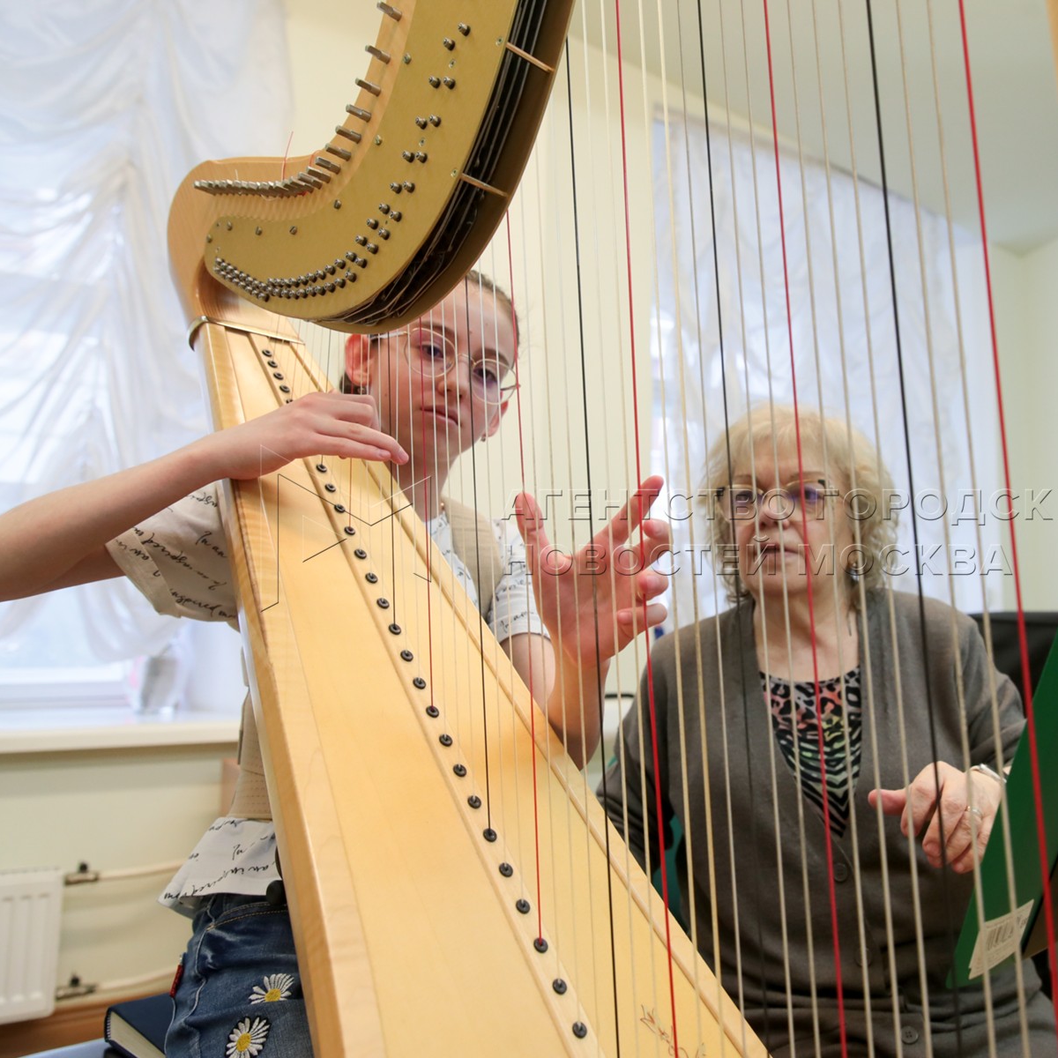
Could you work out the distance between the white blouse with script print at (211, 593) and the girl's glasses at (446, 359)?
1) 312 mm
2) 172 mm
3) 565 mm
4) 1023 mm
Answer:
1)
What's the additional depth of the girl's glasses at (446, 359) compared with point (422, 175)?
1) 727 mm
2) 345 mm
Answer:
2)
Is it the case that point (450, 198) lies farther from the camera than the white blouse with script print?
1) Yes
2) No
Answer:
2)
